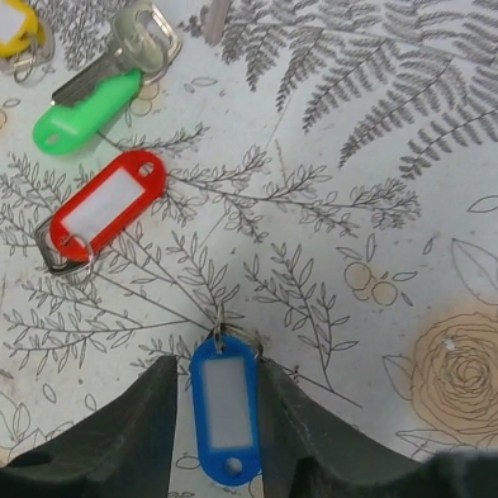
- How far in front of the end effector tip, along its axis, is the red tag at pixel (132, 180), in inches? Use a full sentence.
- The forward distance from the fingertips along the gripper's pointing direction to the red tag at pixel (132, 180) is 2.6 in.
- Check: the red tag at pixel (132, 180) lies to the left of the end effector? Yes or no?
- Yes
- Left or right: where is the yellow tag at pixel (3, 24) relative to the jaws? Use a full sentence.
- The side of the gripper that the yellow tag at pixel (3, 24) is on is the left.
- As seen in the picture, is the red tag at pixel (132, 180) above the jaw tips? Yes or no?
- Yes.
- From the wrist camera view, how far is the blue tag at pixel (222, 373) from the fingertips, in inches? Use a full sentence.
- The distance separating the blue tag at pixel (222, 373) from the fingertips is 0.7 in.
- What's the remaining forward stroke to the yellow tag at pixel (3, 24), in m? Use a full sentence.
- Moving straight along its axis, the tool tip reaches the level of the yellow tag at pixel (3, 24) after 0.124 m.
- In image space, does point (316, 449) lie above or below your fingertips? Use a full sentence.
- Point (316, 449) appears below the fingertips in the image.
